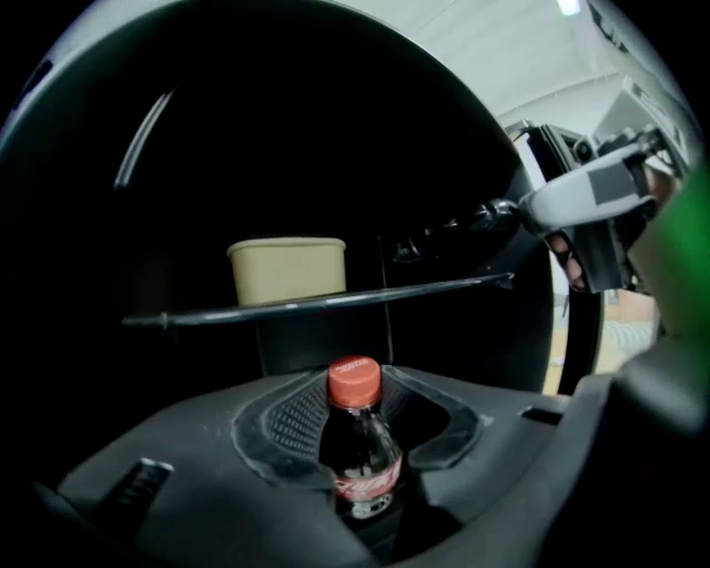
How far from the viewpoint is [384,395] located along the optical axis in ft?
0.290

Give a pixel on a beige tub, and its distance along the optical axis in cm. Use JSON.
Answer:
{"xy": [287, 271], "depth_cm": 13.3}

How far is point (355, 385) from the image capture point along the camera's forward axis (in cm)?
8.2

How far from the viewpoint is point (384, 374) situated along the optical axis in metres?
0.090

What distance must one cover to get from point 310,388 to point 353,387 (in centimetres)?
2.3

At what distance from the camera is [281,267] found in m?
0.129

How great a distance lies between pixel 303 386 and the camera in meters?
0.072

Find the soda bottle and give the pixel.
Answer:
[358, 438]

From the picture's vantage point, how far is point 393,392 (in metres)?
0.082

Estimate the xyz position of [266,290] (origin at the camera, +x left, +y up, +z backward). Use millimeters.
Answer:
(71, -5, -127)

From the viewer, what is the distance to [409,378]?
7.4cm

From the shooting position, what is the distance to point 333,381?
8.7 cm

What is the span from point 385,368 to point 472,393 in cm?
5.0

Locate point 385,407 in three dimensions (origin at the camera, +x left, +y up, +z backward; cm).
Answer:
(-1.9, -7.5, -8.7)
